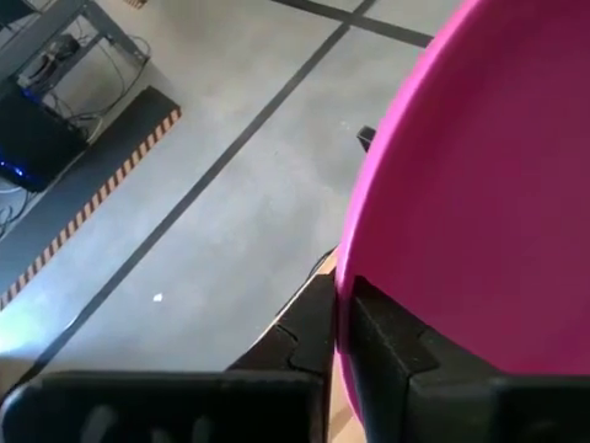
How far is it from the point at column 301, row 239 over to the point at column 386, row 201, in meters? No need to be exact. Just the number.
1.5
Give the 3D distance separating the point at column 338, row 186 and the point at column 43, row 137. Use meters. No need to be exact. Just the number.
1.9
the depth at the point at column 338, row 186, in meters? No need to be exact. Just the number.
1.6
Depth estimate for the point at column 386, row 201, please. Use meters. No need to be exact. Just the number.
0.1
